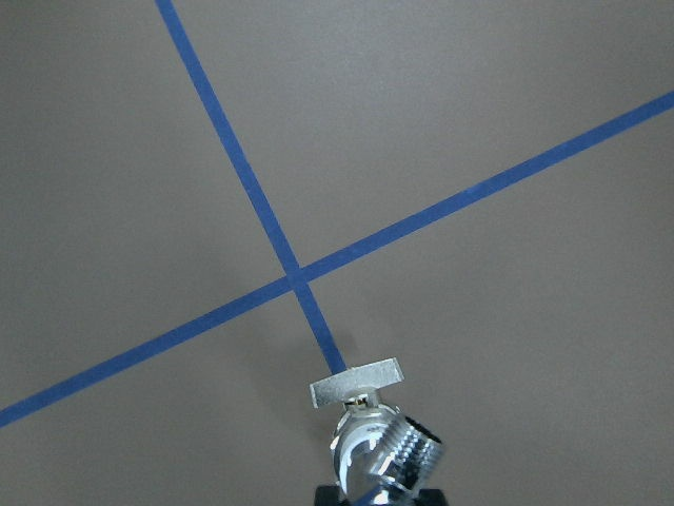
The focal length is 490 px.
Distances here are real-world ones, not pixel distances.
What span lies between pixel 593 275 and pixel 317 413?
0.629 feet

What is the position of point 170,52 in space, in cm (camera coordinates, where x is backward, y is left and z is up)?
(-32.5, 11.2, 13.3)

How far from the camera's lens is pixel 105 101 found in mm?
322

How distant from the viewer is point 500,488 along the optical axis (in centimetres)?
29.0

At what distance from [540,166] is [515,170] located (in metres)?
0.017

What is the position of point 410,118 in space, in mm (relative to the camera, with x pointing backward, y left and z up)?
(-317, -48, 86)

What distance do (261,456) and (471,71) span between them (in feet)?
0.915

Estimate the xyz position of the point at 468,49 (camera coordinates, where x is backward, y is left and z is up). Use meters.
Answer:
(-0.321, -0.087, 0.134)

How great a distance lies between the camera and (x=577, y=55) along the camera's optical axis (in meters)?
0.319

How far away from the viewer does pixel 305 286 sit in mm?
306

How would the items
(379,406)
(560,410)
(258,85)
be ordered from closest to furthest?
(379,406) < (560,410) < (258,85)

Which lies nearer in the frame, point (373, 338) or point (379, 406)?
point (379, 406)

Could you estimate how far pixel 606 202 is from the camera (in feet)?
1.011

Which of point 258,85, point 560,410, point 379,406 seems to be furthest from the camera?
point 258,85

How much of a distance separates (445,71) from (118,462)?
0.322 metres

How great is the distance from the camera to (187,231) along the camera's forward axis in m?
0.311

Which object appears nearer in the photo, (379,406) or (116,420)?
(379,406)

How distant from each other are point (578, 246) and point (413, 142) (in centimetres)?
12.3

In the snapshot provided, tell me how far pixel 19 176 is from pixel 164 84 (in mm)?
112

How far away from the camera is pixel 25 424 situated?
300mm

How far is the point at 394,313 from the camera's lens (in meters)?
0.303

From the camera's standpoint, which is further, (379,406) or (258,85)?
(258,85)

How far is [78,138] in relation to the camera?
0.320 meters
